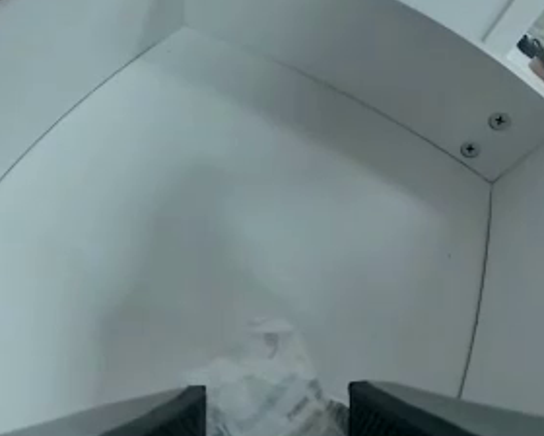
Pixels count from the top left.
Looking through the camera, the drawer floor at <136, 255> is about 5 inches away.
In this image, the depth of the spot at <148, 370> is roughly 5 inches.
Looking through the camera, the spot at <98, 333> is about 5 inches away.
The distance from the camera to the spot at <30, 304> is 5 inches.
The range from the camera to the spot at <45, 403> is 4 inches.
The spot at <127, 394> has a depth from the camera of 4 inches.
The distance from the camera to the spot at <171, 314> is 5 inches.
